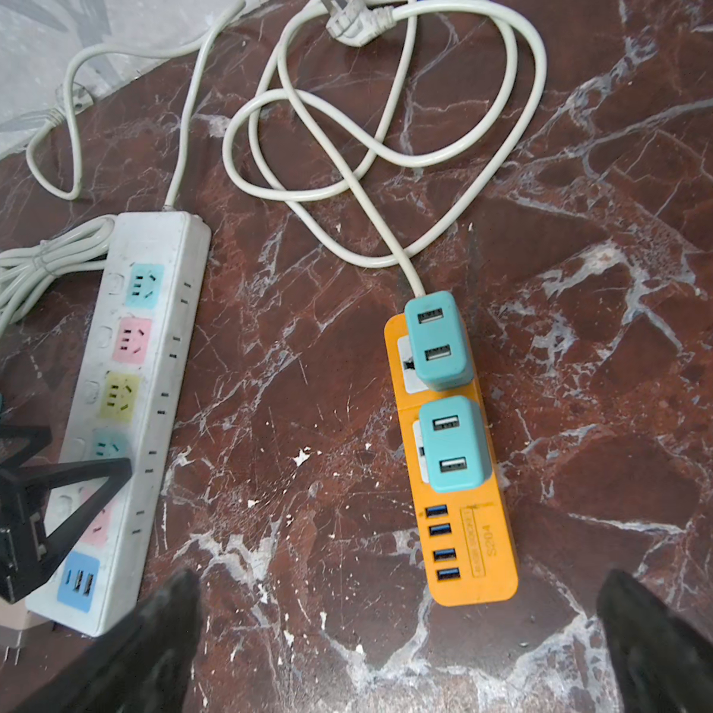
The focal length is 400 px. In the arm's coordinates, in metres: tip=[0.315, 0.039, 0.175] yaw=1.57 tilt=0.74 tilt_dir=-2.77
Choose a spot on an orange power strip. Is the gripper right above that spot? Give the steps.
Orange power strip: at (463, 523)
Spot straight below the gripper: (468, 508)
Gap right in the image ≈ -0.003 m
Gap up in the image ≈ -0.007 m
Image right, in the arm's axes = (cos(yaw), sin(yaw)) = (cos(1.57), sin(1.57)) = (0.001, 1.000)
Image up, in the arm's axes = (-sin(yaw), cos(yaw)) = (-1.000, 0.001)
Move = gap right × image right + gap up × image up = -0.003 × (0.001, 1.000) + (-0.007) × (-1.000, 0.001) = (0.007, -0.003) m
Goal = tip + move = (0.315, 0.039) + (0.007, -0.003) = (0.322, 0.036) m
Distance to move = √(0.007² + (-0.003)²) = 0.008 m
Lined up (within 0.02 m)? 0.008 < 0.02, so yes
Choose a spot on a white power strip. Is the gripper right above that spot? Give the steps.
White power strip: at (130, 377)
Spot straight below the gripper: (468, 508)
Gap right in the image ≈ -0.254 m
Gap up in the image ≈ 0.083 m
Image right, in the arm's axes = (cos(yaw), sin(yaw)) = (cos(1.57), sin(1.57)) = (0.001, 1.000)
Image up, in the arm's axes = (-sin(yaw), cos(yaw)) = (-1.000, 0.001)
Move = gap right × image right + gap up × image up = -0.254 × (0.001, 1.000) + 0.083 × (-1.000, 0.001) = (-0.083, -0.254) m
Goal = tip + move = (0.315, 0.039) + (-0.083, -0.254) = (0.232, -0.215) m
Distance to move = √((-0.083)² + (-0.254)²) = 0.267 m
Lined up (within 0.02 m)? 0.267 ≥ 0.02, so no
